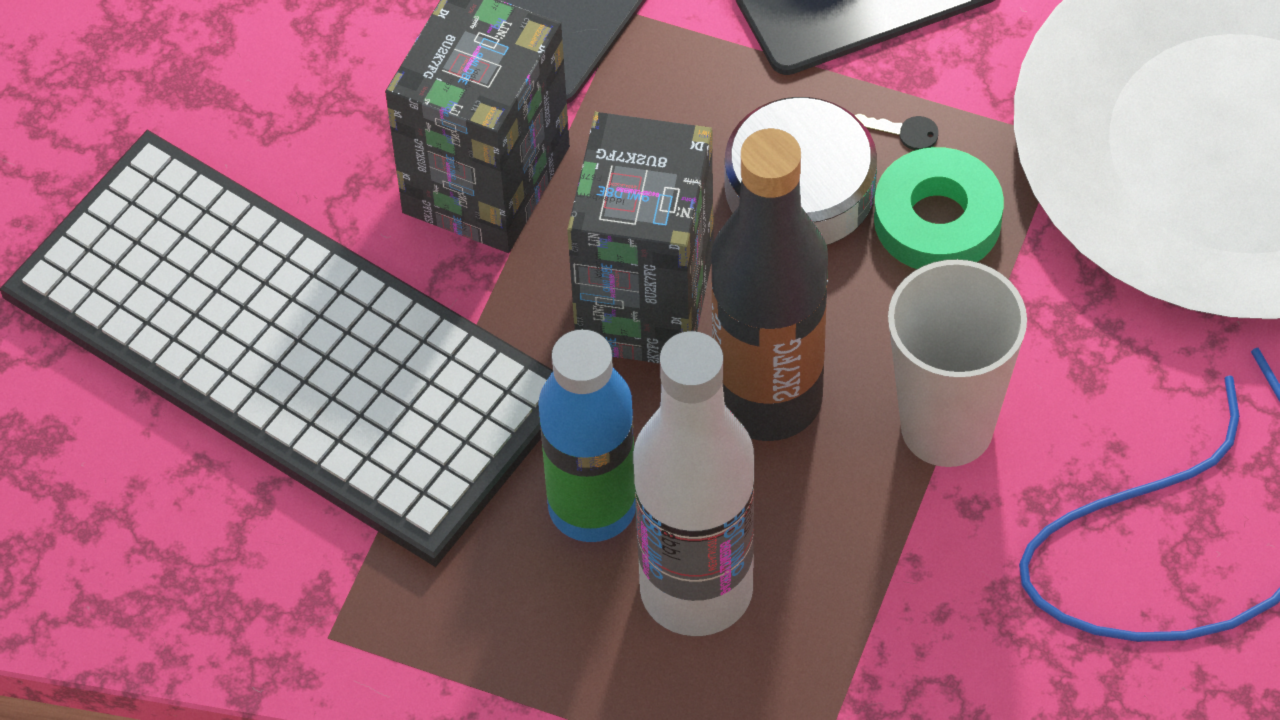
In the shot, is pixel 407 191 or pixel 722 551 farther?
pixel 407 191

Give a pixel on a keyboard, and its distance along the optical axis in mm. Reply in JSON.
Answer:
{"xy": [288, 345], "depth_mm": 2019}

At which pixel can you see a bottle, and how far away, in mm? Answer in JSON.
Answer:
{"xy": [694, 496], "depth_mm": 1817}

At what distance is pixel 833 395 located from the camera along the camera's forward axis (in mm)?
2014

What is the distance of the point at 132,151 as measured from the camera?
6.865 ft

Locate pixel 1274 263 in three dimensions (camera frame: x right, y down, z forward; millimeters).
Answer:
(351, -53, 2044)

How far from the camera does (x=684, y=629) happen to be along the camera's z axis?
6.349ft

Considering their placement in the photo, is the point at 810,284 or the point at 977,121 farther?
the point at 977,121

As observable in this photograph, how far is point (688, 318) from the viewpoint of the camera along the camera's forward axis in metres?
1.981

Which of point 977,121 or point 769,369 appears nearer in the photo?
point 769,369

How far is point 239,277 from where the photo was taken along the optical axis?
6.703ft

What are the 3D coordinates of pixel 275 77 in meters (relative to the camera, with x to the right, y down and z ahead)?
(-0.211, -0.163, 2.135)

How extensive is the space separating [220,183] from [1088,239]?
486 millimetres

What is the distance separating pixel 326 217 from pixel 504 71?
16.1cm

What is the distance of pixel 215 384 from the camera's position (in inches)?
79.12

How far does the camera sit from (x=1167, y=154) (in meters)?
2.087

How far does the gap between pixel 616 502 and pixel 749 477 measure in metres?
0.130

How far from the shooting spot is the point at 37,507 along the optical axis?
199.0 cm

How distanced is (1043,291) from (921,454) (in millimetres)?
129
